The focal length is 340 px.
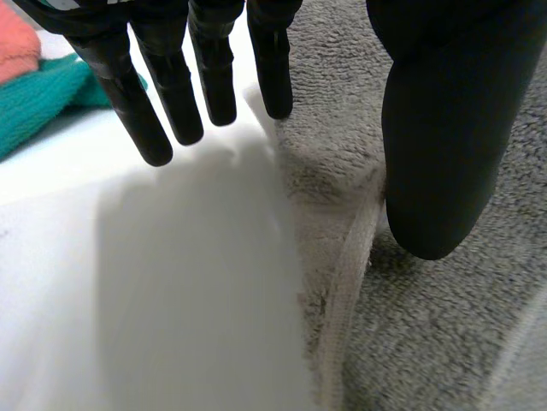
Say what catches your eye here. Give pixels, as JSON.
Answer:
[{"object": "towel", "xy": [444, 325]}]

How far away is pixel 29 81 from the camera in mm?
250

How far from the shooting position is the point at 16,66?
0.872ft
